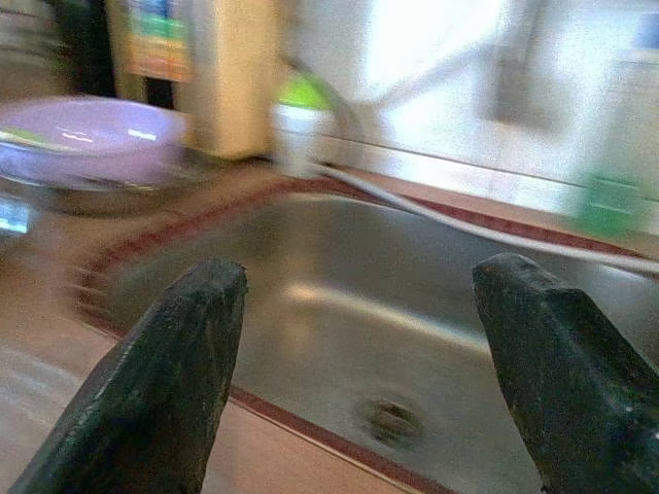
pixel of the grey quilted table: No grey quilted table in this image
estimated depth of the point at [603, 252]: 38.3 cm
